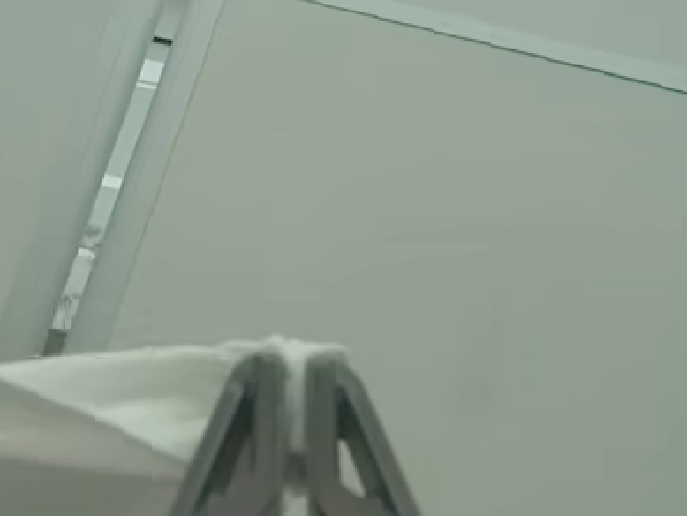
What is the distance between the camera and pixel (308, 108)?
Answer: 75.4 centimetres
Check whether the distance from the camera to pixel (523, 281) is below 50 centimetres. (Y/N)
Answer: N
How far away does pixel (136, 11) sit from the point where this was shot?
Answer: 76.9 centimetres
How far into the scene is pixel (511, 447), counting from the camera?
Answer: 67.1 centimetres
How far is pixel (682, 371) from where the picture was taken?
Answer: 70.0 centimetres
depth of pixel (626, 121)
Answer: 77.0 centimetres
what depth is pixel (55, 94) at
Answer: 74.0 centimetres
Estimate, in the real 3D scene, the distance from pixel (308, 108) to pixel (55, 94).
Answer: 21.7 centimetres
